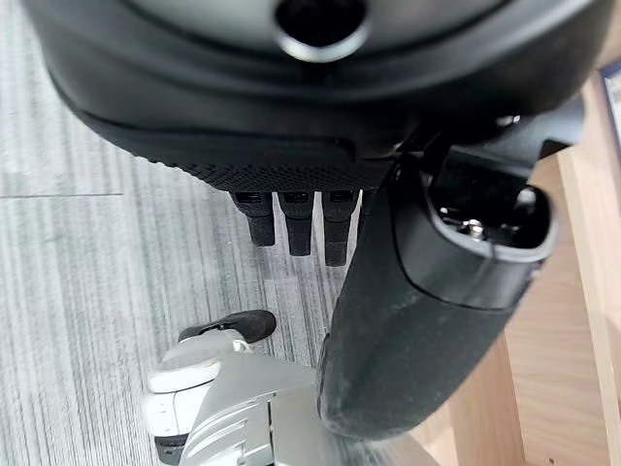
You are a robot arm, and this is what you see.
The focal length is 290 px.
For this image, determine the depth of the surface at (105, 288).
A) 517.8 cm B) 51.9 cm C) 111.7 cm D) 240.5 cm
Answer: B)
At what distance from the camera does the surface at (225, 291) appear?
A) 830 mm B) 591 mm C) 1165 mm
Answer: B)
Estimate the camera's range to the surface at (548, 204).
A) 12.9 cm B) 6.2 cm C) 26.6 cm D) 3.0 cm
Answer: B)
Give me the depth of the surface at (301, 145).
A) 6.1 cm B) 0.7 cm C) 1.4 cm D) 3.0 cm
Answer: A)
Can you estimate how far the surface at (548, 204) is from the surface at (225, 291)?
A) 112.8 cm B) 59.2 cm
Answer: B)
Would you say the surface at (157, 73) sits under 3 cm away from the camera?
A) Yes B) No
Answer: B)
